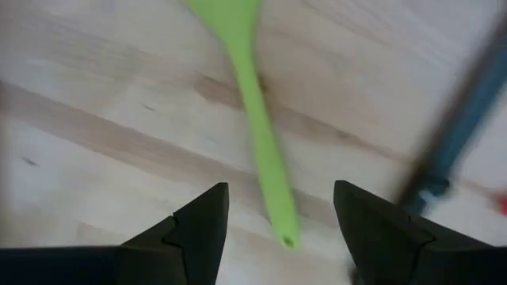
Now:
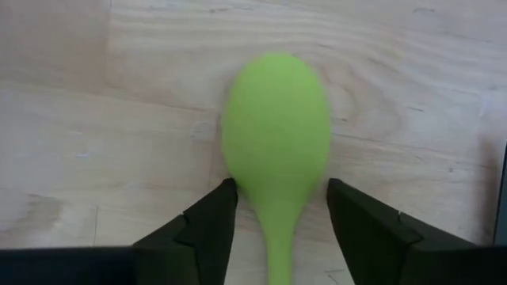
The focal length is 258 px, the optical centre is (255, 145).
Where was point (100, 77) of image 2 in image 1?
out of view
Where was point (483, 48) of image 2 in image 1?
out of view
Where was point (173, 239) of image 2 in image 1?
on the gripper
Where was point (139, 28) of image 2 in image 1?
out of view
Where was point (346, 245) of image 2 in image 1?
on the gripper
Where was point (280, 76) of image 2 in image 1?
out of view
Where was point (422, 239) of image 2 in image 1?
on the gripper
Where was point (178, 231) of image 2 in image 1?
on the gripper
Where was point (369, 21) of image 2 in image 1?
out of view
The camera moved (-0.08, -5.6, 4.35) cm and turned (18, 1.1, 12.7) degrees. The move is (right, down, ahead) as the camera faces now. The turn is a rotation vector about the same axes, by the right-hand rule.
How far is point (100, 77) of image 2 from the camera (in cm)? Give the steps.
Match in image 1: out of view, so can't triangulate
Depth by eye ≈ 8.8 cm
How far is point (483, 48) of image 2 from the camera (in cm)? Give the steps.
Match in image 1: out of view, so can't triangulate
Depth by eye ≈ 8.0 cm
